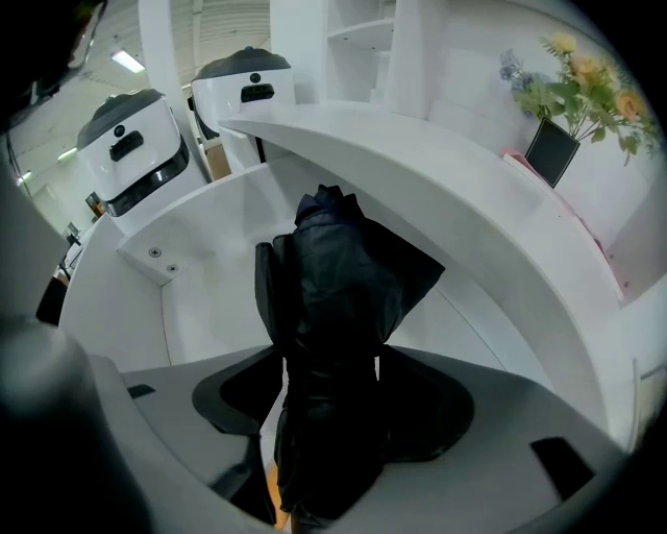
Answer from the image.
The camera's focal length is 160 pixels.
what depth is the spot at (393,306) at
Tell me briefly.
Approximately 9.4cm.
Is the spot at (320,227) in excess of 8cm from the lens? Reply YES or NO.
YES.
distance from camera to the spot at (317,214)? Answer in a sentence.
I'd say 10.1cm.
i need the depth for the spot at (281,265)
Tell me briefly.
About 9.3cm from the camera.
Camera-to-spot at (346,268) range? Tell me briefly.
Depth: 9.2cm.
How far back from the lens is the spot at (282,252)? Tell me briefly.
Looks like 9.4cm.
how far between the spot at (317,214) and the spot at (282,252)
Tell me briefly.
About 3.4cm, straight-line.
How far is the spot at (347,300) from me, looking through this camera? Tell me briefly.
About 9.0cm.
